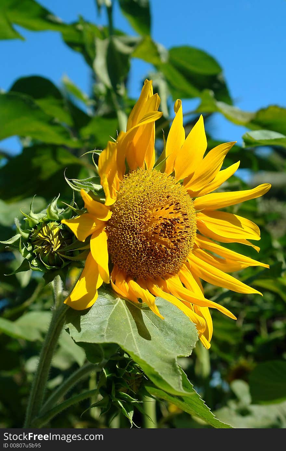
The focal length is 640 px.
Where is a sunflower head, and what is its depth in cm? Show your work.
Position in the image: (164, 219)
Edge pixels: (150, 82), (204, 345)
Span in pixels = sqrt((204 - 150)**2 + (345 - 82)**2) = 268 px
Physical span ~ 18.6 cm
Depth = focal length * physical span / span in pixels = 640 * 18.6 / 268 = 44.4 cm
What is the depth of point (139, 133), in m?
0.441
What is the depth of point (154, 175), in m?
0.448
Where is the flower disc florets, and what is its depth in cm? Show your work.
Position in the image: (151, 225)
Edge pixels: (147, 276), (155, 171)
Span in pixels = sqrt((155 - 147)**2 + (276 - 171)**2) = 105 px
Physical span ~ 7.2 cm
Depth = focal length * physical span / span in pixels = 640 * 7.2 / 105 = 43.9 cm
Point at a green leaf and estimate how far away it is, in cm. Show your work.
Position in the image: (140, 335)
Edge pixels: (69, 309), (188, 354)
Span in pixels = sqrt((188 - 69)**2 + (354 - 309)**2) = 127 px
Physical span ~ 7.8 cm
Depth = focal length * physical span / span in pixels = 640 * 7.8 / 127 = 39.3 cm
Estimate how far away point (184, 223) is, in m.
0.452
